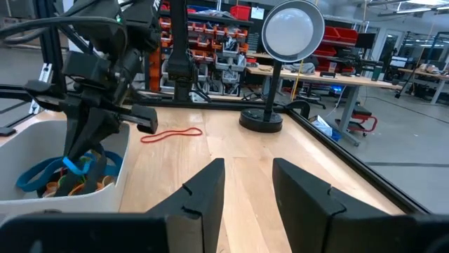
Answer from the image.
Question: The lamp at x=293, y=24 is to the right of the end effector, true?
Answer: Yes.

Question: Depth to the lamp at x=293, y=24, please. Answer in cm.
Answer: The distance from the camera to the lamp at x=293, y=24 is 45.4 centimeters.

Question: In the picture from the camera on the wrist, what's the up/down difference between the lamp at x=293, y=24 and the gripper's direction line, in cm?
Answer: Aligning the fingers with the lamp at x=293, y=24, as seen in the wrist camera, takes a vertical move of 8.9 centimeters up.

